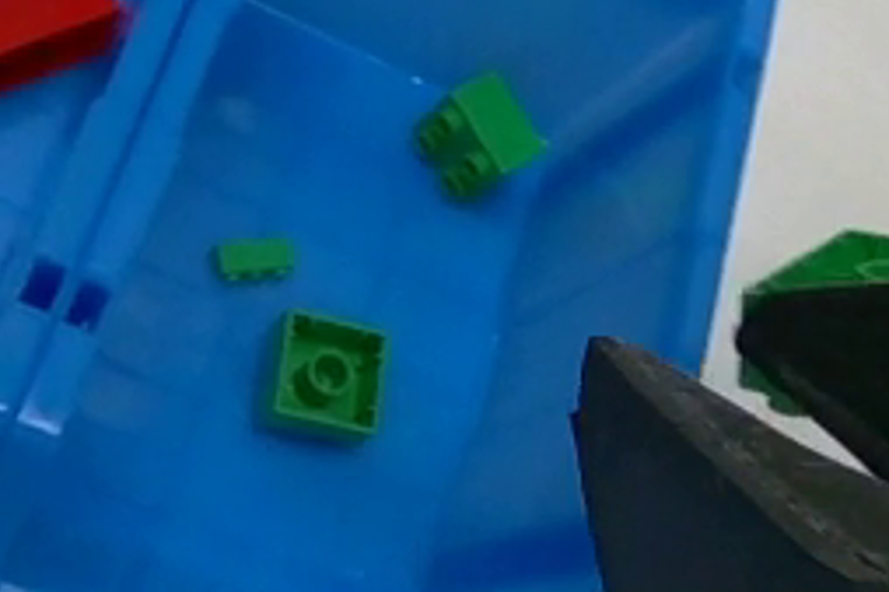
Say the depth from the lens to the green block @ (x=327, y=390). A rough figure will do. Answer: It's about 16 inches away.
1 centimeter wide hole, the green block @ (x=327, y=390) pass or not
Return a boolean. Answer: false
